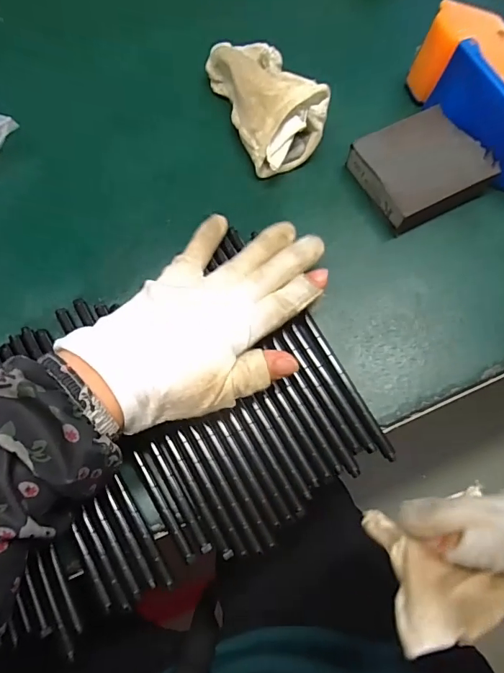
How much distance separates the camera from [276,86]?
0.312 metres

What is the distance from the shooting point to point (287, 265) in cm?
28.5

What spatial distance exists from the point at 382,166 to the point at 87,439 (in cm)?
26.0

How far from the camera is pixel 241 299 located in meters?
0.275

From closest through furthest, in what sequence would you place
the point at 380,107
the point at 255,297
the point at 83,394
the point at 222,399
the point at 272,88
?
the point at 83,394
the point at 222,399
the point at 255,297
the point at 272,88
the point at 380,107

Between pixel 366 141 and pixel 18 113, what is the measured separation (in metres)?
0.258

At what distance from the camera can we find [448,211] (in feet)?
1.101

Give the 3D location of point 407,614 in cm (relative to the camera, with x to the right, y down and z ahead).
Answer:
(6.8, 12.3, 19.8)

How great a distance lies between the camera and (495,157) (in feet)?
1.038

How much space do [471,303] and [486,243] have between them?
5.1 cm

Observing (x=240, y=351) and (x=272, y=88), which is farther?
(x=272, y=88)

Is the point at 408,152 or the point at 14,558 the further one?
the point at 408,152

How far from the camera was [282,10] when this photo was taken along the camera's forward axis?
42.9cm

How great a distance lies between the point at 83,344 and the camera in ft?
0.769

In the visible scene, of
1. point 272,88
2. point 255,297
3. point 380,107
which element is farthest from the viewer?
point 380,107

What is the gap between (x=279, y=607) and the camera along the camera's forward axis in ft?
1.431

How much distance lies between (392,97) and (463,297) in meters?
0.177

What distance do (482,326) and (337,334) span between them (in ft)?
0.330

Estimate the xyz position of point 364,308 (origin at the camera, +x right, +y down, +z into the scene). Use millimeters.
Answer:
(77, -19, 309)

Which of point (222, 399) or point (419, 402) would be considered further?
point (419, 402)

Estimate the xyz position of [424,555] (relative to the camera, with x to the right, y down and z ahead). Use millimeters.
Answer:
(84, 106, 219)

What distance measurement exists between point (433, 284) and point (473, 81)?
140 mm

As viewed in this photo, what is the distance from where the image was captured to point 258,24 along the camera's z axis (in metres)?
0.416
